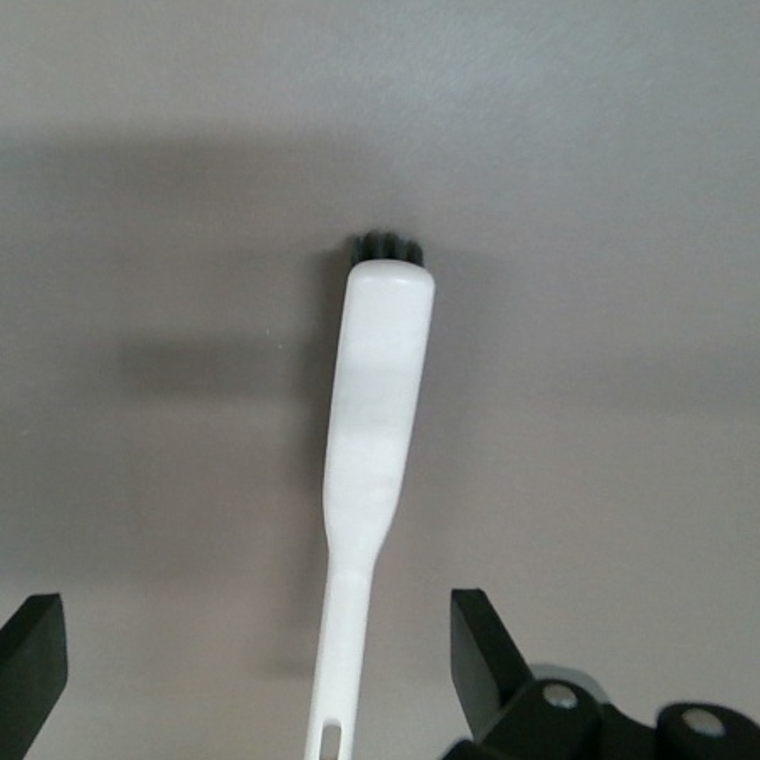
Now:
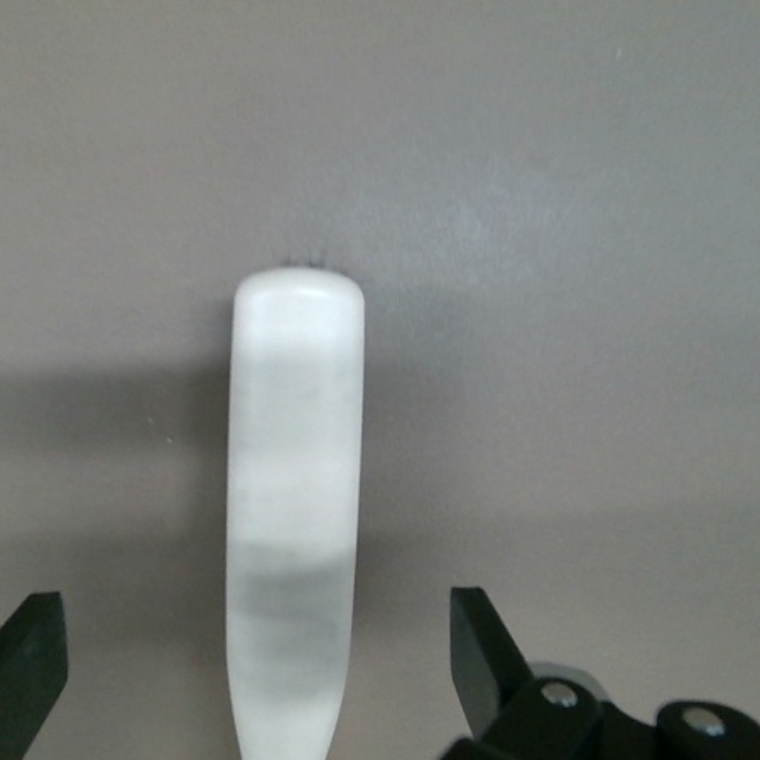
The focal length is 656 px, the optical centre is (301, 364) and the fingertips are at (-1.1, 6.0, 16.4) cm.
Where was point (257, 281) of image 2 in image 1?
[362, 261]
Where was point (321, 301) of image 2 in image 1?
[405, 288]
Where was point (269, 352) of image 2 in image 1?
[366, 338]
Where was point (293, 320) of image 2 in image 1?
[385, 304]
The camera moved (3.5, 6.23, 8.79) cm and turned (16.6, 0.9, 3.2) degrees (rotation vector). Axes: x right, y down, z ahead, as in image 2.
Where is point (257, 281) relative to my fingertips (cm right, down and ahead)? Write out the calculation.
In image 1: (362, 261)
Lens distortion: small
Corrected for the turn = (362, 261) rotated by (-16.6, -0.9, -3.2) degrees = (351, 449)
Parallax in y = 449 − 281 = 168 px
Pixels from centre = 449 − 364 = 85 px
Depth = (focal length × move down − pixels from centre × move ahead) ÷ parallax = (656 × 6.23 − 85 × 8.79) ÷ 168 = (4086.88 − 747.15) ÷ 168 = 3339.73 ÷ 168 = 19.9 cm
Right of the camera = (x − centre x) × depth ÷ focal length = (257 − 301) × 19.9 ÷ 656 = -1.3 cm
Down from the camera = (y − centre y) × depth ÷ focal length = (281 − 364) × 19.9 ÷ 656 = -2.5 cm
From the fingertips = (right, down, depth) − fingertips = (-1.3, -2.5, 19.9) − (-1.1, 6.0, 16.4) = (-0.2, -8.5, 3.5) cm
If I closed now, would that point be between the fingertips? no
